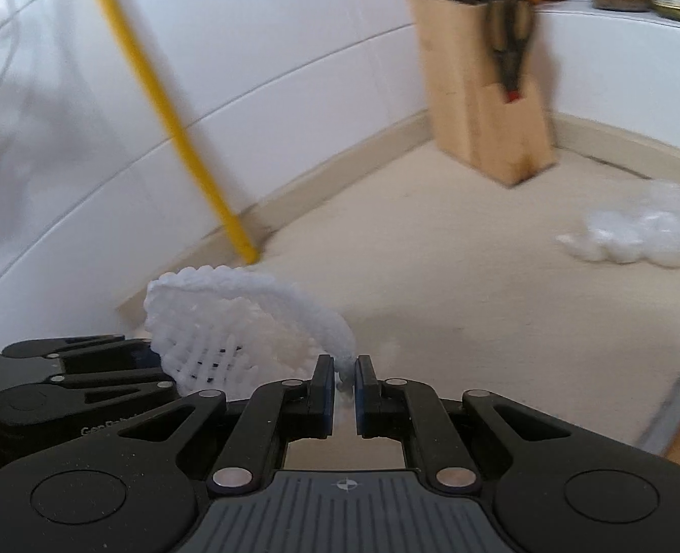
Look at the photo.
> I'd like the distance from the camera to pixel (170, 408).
78mm
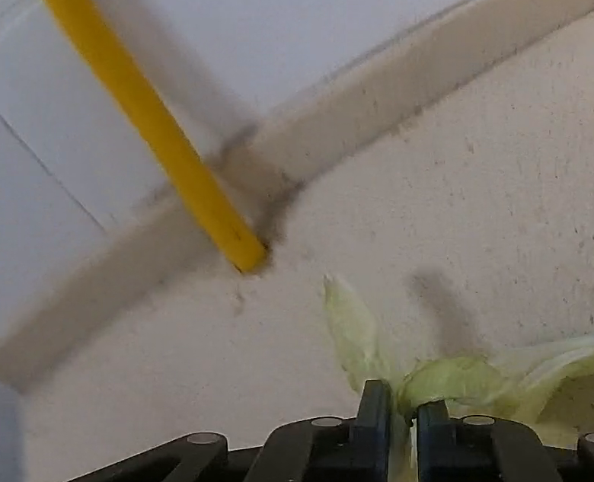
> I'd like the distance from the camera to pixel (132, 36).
270mm
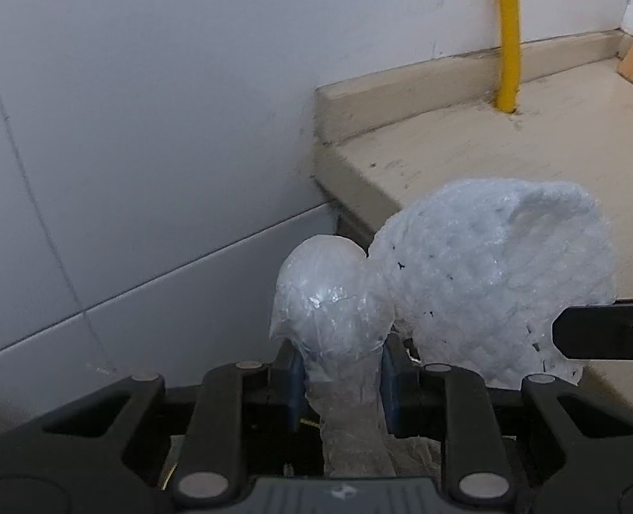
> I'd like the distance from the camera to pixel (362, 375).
129mm
